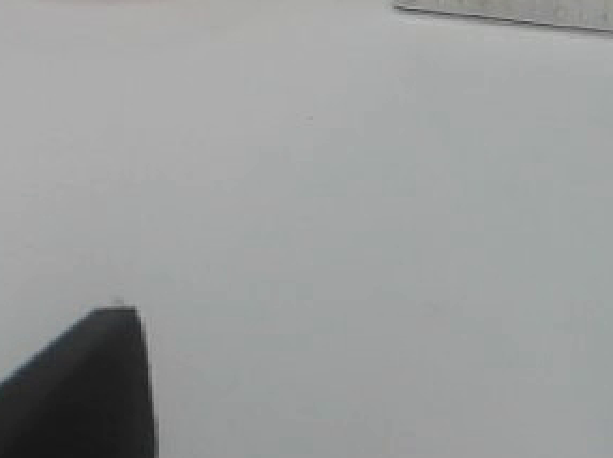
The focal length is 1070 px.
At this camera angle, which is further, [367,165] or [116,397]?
[367,165]

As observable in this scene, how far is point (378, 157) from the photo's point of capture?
0.431 meters

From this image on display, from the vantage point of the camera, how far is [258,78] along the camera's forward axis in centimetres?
46.2

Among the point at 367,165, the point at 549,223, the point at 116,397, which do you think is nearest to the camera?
the point at 116,397

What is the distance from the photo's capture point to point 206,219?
42.7 centimetres

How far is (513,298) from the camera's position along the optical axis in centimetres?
38.9

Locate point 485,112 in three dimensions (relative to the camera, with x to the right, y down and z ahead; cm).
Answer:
(7.3, -4.8, 43.6)

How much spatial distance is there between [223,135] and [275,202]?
41 mm

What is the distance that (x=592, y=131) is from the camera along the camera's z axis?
0.423 meters

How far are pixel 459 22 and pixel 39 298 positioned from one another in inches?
8.07

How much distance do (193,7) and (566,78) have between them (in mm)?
173

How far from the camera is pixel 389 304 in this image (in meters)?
0.395

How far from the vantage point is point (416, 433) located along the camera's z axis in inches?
14.49

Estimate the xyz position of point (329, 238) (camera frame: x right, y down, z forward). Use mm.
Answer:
(9, 4, 414)

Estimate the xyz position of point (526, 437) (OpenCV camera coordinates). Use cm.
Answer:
(7.3, 6.9, 36.1)

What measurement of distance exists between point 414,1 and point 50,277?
7.46 inches

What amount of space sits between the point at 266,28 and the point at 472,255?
149 millimetres

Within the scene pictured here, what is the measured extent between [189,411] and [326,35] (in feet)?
0.578

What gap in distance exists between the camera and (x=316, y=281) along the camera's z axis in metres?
0.405

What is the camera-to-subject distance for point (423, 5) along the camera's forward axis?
469 millimetres

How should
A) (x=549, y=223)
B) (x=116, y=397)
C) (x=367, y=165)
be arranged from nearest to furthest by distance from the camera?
(x=116, y=397), (x=549, y=223), (x=367, y=165)
